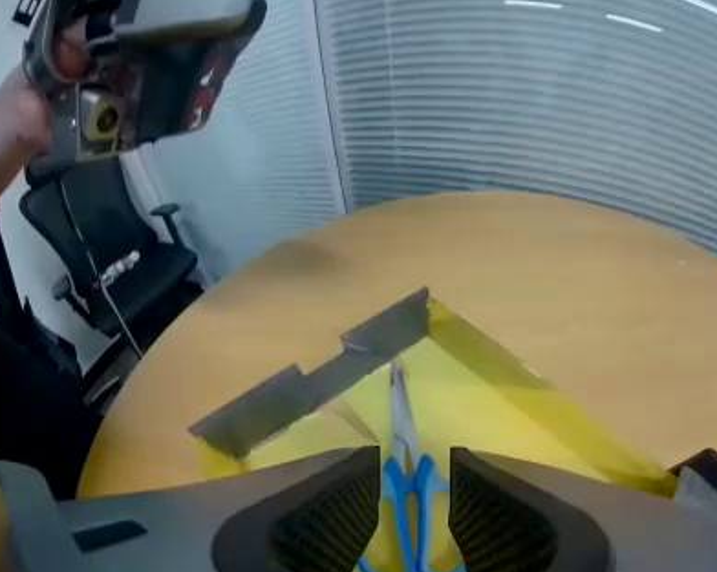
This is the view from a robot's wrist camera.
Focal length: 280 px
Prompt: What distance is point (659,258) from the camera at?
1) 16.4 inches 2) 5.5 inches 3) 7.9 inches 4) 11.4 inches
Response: 4) 11.4 inches

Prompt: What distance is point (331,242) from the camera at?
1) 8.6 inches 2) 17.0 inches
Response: 2) 17.0 inches

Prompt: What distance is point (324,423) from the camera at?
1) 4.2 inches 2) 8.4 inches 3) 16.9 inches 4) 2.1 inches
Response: 2) 8.4 inches

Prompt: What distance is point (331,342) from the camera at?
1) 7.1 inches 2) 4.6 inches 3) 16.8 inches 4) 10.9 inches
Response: 4) 10.9 inches

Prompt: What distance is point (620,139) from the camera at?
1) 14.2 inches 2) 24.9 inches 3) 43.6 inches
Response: 1) 14.2 inches

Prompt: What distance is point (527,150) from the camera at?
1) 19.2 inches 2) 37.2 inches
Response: 1) 19.2 inches

